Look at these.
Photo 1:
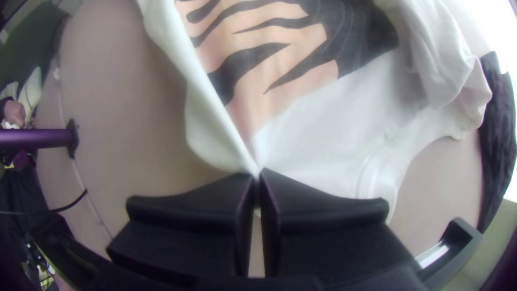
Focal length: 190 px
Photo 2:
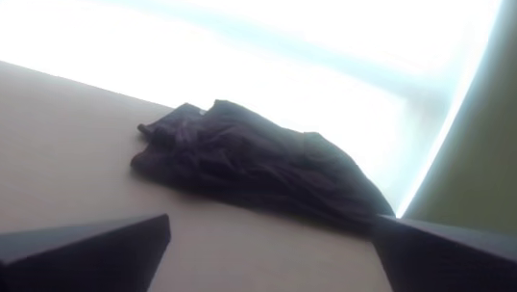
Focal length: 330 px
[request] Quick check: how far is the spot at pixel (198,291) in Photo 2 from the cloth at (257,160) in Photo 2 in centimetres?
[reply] I'd say 20.1 centimetres.
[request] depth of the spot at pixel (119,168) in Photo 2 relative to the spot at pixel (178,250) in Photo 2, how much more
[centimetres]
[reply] Looks like 7.4 centimetres.
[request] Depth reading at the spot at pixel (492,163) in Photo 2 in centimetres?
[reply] About 70.5 centimetres.
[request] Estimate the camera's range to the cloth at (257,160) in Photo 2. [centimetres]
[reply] 40.4 centimetres or so.
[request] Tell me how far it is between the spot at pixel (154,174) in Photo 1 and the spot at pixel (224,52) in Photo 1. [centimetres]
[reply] ~13.3 centimetres
